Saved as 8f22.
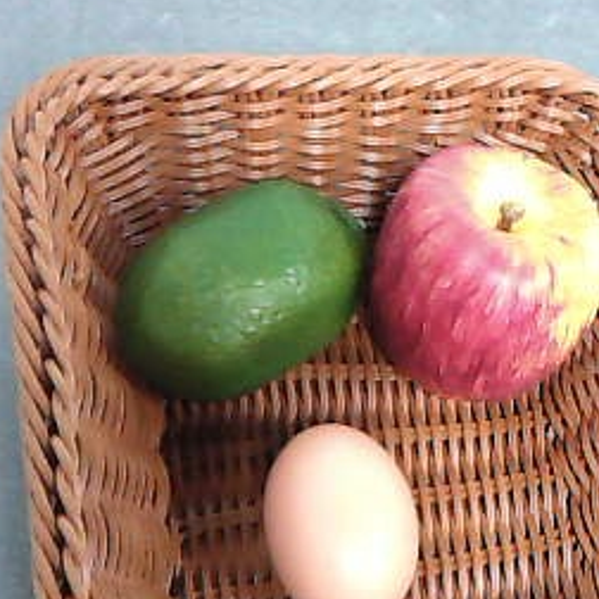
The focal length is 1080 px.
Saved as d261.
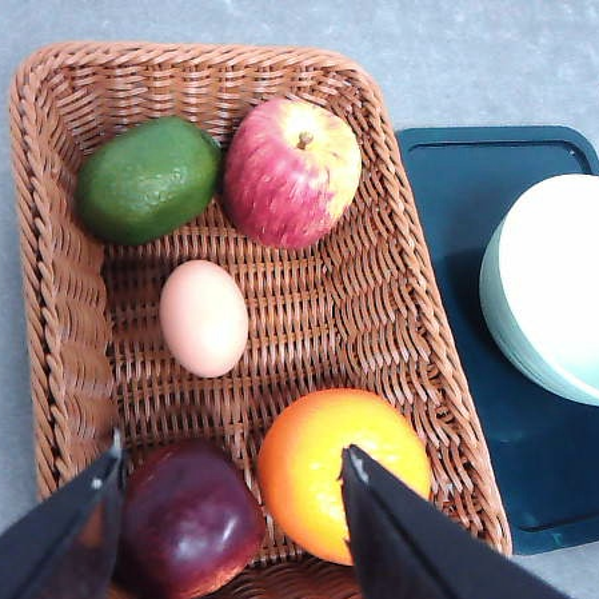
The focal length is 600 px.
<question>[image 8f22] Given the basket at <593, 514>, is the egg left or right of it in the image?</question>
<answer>left</answer>
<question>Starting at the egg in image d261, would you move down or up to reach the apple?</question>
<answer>up</answer>
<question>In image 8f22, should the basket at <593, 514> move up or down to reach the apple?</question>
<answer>up</answer>
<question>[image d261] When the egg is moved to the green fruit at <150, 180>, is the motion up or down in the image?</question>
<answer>up</answer>
